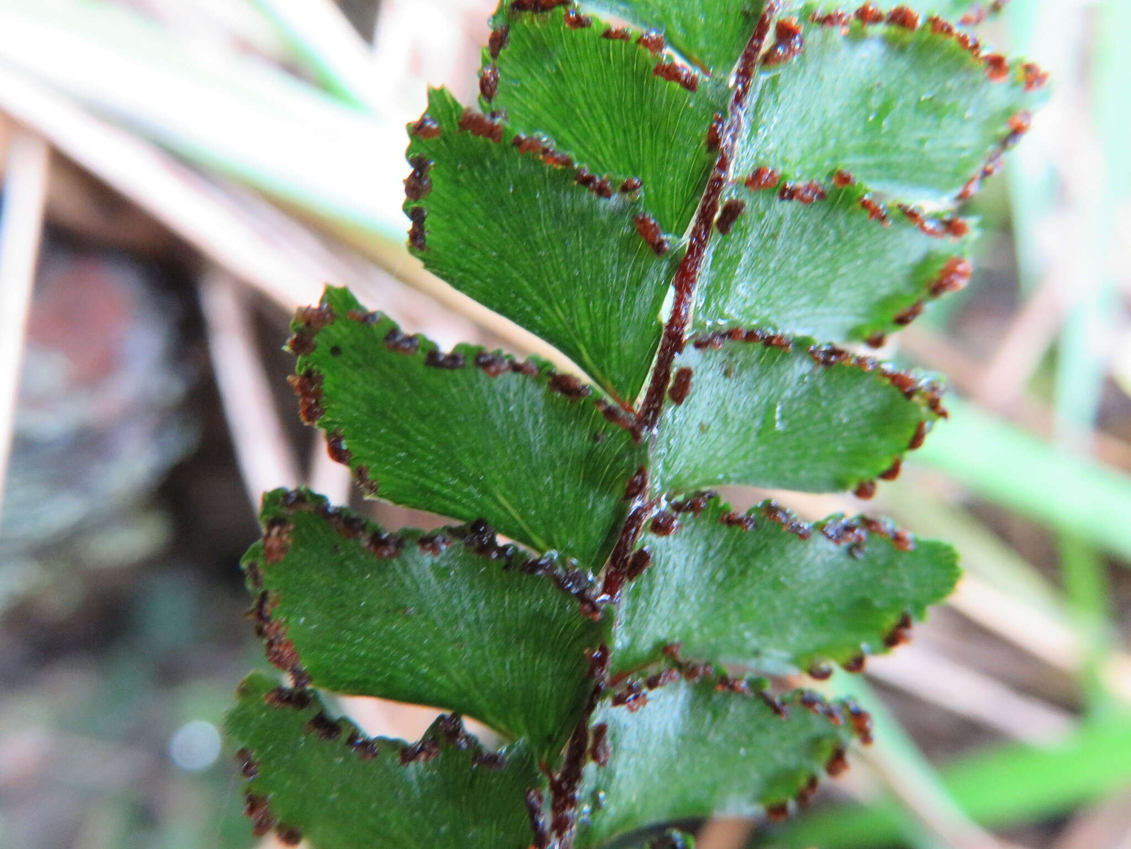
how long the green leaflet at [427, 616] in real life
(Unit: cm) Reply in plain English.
Along its longest axis, the green leaflet at [427, 616] measures 1.1cm.

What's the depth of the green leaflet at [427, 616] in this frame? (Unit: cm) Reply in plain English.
Relative to the camera, the green leaflet at [427, 616] sits at a depth of 2.9cm.

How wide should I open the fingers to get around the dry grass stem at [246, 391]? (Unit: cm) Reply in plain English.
A grasp on the dry grass stem at [246, 391] requires a jaw opening of about 0.3cm.

